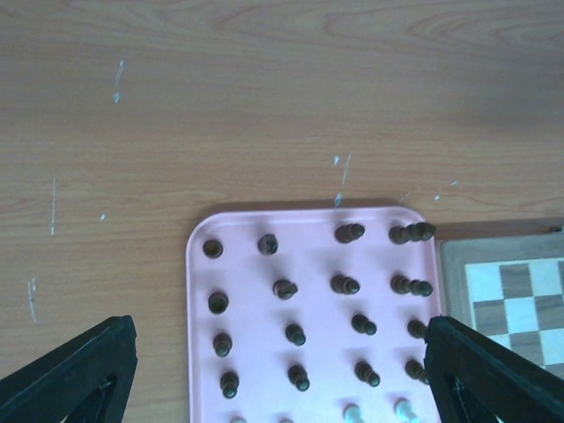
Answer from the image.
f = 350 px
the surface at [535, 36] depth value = 0.38 m.
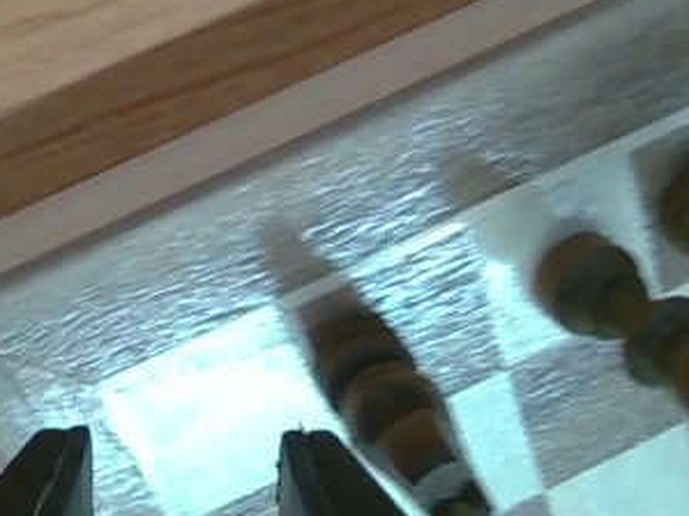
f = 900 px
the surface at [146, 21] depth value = 0.14 m.
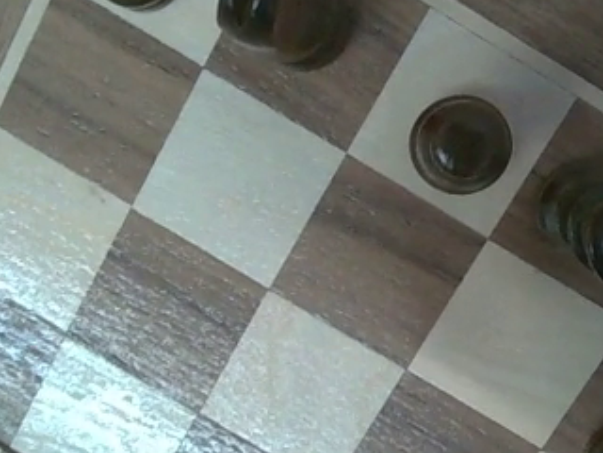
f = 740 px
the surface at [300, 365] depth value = 0.14 m.
